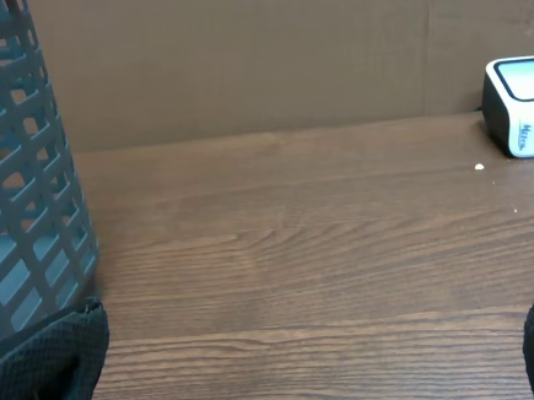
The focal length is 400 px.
how much left or right till im lined up with the large grey plastic basket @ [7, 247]
a. 18.1 cm to the right b. 18.1 cm to the left
Answer: b
Along the direction of approach, how far does the large grey plastic basket lie ahead of the tips?
a. 6.2 cm b. 12.4 cm
Answer: b
